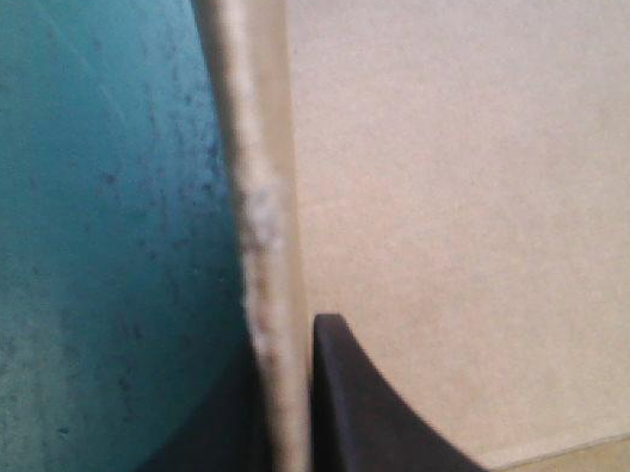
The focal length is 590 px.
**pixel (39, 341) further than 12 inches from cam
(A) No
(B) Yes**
(A)

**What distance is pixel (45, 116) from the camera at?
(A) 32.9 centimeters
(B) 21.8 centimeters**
(B)

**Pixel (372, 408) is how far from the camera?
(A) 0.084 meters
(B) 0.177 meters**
(A)

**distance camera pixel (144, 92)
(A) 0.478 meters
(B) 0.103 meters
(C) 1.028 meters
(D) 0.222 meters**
(D)

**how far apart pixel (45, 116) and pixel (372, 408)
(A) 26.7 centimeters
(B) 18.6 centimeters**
(B)

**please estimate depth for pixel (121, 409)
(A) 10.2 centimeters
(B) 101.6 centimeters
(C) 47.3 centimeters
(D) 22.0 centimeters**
(D)

